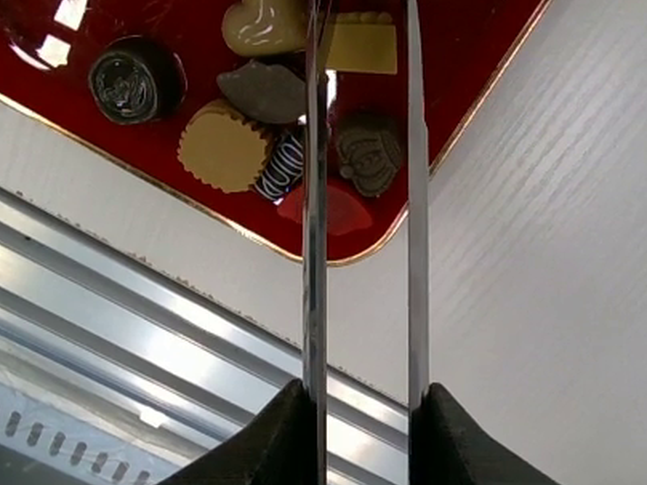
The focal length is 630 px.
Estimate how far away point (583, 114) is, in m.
0.216
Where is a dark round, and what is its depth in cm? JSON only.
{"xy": [124, 77], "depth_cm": 20.1}
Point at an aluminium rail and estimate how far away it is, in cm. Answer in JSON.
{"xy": [103, 304], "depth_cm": 26.5}
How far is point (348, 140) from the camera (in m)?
0.207
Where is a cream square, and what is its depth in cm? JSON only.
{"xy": [362, 45], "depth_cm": 18.9}
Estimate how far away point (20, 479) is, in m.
0.317
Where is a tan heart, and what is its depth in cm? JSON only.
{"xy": [263, 12], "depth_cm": 19.3}
